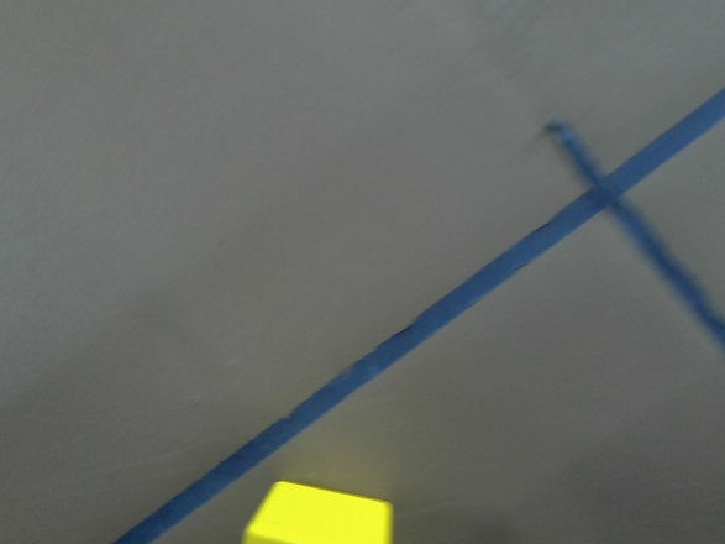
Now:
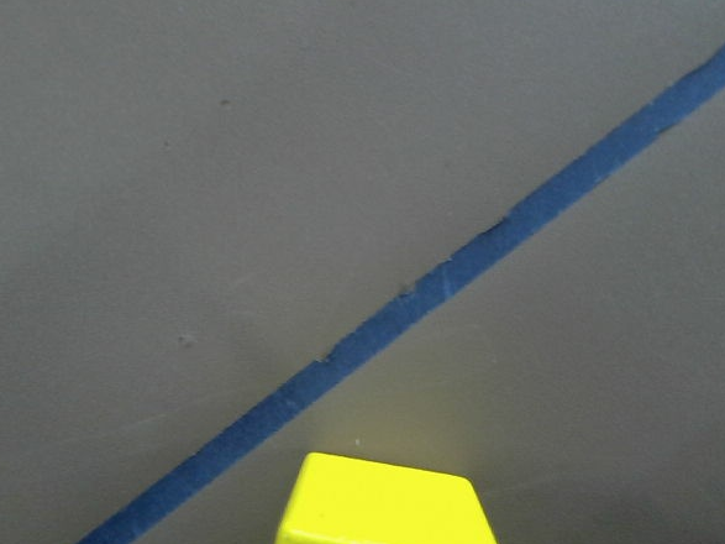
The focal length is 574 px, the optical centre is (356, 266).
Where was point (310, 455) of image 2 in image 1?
[278, 483]
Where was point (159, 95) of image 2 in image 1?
[183, 236]
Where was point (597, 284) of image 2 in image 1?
[473, 371]
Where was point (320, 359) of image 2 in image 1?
[286, 416]
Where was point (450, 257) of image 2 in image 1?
[374, 350]
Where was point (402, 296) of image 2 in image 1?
[341, 375]
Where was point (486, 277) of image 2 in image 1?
[398, 364]
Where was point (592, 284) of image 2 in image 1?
[470, 371]
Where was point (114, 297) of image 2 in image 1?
[149, 370]
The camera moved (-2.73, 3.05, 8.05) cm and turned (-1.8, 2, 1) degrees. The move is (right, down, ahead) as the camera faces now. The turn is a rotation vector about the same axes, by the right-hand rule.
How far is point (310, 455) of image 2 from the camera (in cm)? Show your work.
Same point in image 1: (278, 483)
Lens distortion: small
Corrected for the turn = (278, 483) rotated by (1.8, -2, -1) degrees = (262, 465)
Parallax in x = 262 - 310 = -48 px
Pixels from centre = 262 - 356 = -94 px
Depth = (focal length × move right - pixels from centre × move ahead) / parallax = (574 × (-2.73) - (-94) × 8.05) / (-48) = (-1567.02 - (-756.7)) / (-48) = -810.32 / (-48) = 16.9 cm
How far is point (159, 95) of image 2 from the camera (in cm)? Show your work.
Same point in image 1: (183, 236)
Lens distortion: small
Corrected for the turn = (183, 236) rotated by (1.8, -2, -1) degrees = (160, 221)
Parallax in y = 221 - 95 = 126 px
Pixels from centre = 221 - 266 = -45 px
Depth = (focal length × move down - pixels from centre × move ahead) / parallax = (574 × 3.05 - (-45) × 8.05) / 126 = (1750.7 - (-362.25)) / 126 = 2112.95 / 126 = 16.8 cm
